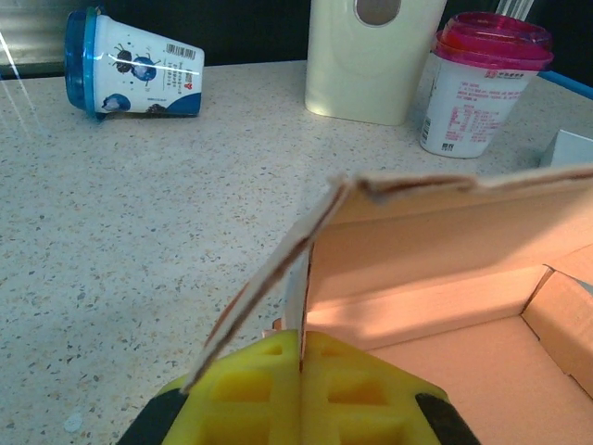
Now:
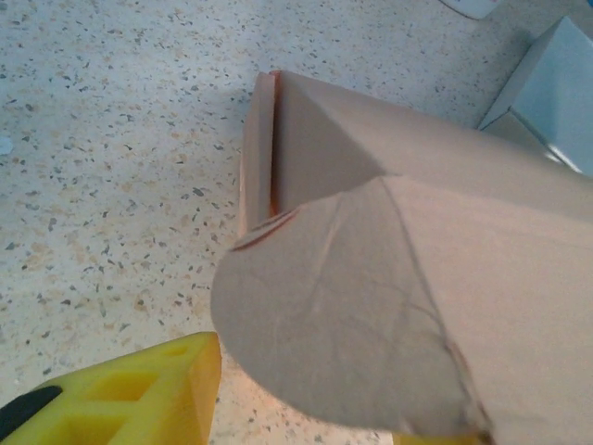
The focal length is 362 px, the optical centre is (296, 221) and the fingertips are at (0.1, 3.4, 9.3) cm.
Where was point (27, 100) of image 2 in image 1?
[94, 372]
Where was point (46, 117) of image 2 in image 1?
[108, 383]
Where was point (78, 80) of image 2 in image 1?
[133, 339]
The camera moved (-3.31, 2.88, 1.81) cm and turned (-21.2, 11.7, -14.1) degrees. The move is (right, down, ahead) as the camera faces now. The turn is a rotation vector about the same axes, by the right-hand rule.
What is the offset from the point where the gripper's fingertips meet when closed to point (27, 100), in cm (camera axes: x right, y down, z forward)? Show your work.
Same point in image 1: (94, 372)
Lens distortion: small
With the camera's turn undone = (94, 372) rotated by (21.2, -11.7, 14.1) degrees = (-18, 176)
Shift in y = 176 − 100 = 76 px
Pixels from centre = 176 − 221 = -45 px
Depth = (focal length × move down − pixels from centre × move ahead) / shift = (362 × 2.88 − (-45) × 1.81) / 76 = (1042.56 − (-81.45)) / 76 = 1124.01 / 76 = 14.8 cm
Right of the camera ≈ -11.2 cm
Down from the camera ≈ -5.0 cm
From the fingertips = (right, down, depth) − fingertips = (-11.2, -5.0, 14.8) − (0.1, 3.4, 9.3) = (-11.3, -8.4, 5.5) cm
Would the fingertips close on that exact spot? no
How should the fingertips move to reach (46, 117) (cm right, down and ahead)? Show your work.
Same point in image 1: (108, 383)
Lens distortion: small
With the camera's turn undone = (108, 383) rotated by (21.2, -11.7, 14.1) degrees = (-1, 190)
Shift in y = 190 − 117 = 73 px
Pixels from centre = 190 − 221 = -31 px
Depth = (focal length × move down − pixels from centre × move ahead) / shift = (362 × 2.88 − (-31) × 1.81) / 73 = (1042.56 − (-56.11)) / 73 = 1098.67 / 73 = 15.1 cm
Right of the camera ≈ -10.6 cm
Down from the camera ≈ -4.4 cm
From the fingertips = (right, down, depth) − fingertips = (-10.6, -4.4, 15.1) − (0.1, 3.4, 9.3) = (-10.7, -7.8, 5.8) cm
Would the fingertips close on that exact spot? no
